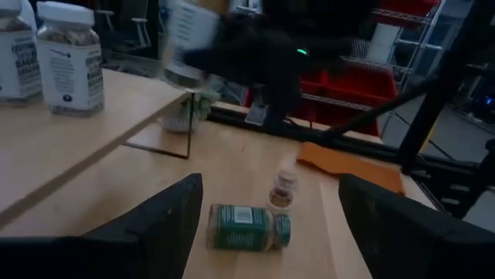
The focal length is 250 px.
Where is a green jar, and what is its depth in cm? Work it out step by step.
Location: (246, 229)
Edge pixels: (208, 225), (290, 231)
Size in the image = √((290 - 208)² + (231 - 225)²) = 82 px
True size ≈ 10.6 cm
Depth = focal length × true size / size in the image = 250 × 10.6 / 82 = 32.3 cm
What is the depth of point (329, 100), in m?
1.939
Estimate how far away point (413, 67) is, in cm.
196.9
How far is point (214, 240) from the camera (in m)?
0.314
